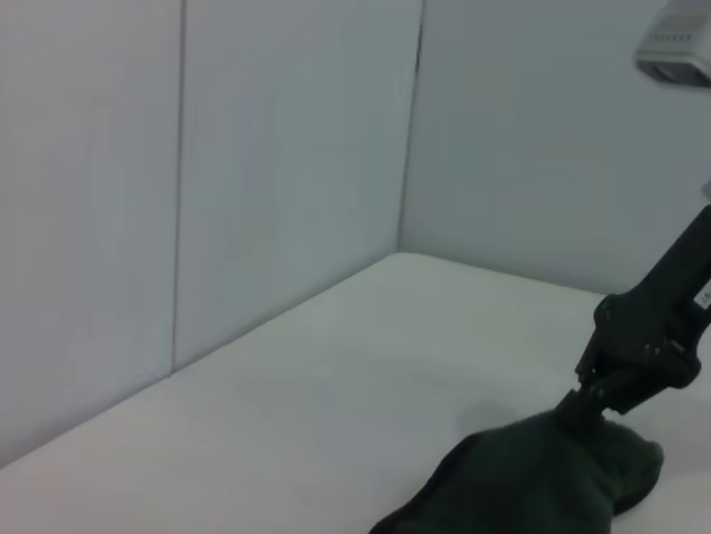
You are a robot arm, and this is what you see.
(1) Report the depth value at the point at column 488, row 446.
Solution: 56 cm.
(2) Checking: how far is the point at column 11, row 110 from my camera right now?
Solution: 50 cm.
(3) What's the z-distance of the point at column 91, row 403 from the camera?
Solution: 61 cm.
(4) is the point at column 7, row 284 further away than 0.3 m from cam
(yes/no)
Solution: Yes.
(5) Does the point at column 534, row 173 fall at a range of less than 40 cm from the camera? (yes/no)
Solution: No.
